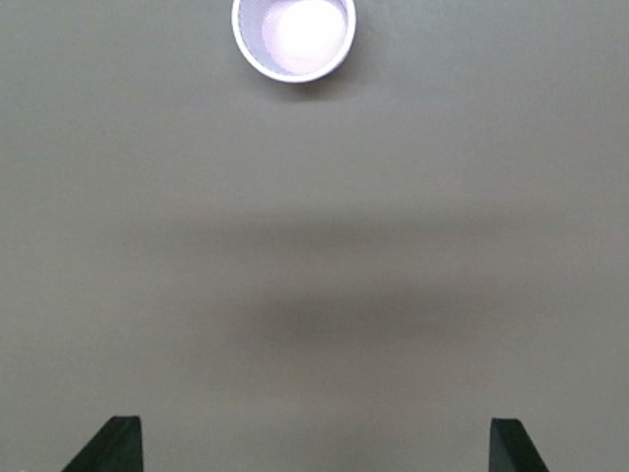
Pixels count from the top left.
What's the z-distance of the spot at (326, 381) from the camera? 601mm
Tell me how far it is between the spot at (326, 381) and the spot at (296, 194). 193mm
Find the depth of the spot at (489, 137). 526mm
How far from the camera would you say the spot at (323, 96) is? 528mm
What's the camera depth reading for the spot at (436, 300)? 570mm
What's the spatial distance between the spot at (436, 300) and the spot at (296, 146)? 200mm
